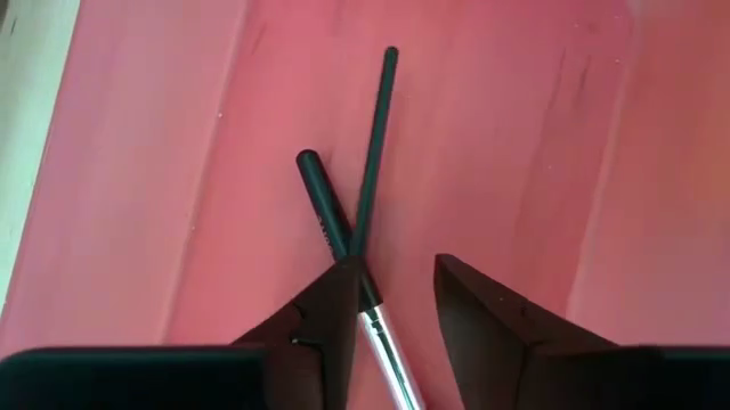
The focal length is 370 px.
The image puts the spot at 429,259 at a depth of 16 cm.
The image puts the spot at 382,75 at a depth of 16 cm.
The image puts the spot at 161,329 at a depth of 17 cm.
The image puts the spot at 159,32 at a depth of 17 cm.
The image puts the spot at 440,82 at a depth of 16 cm.
The image puts the spot at 446,273 at a depth of 9 cm.
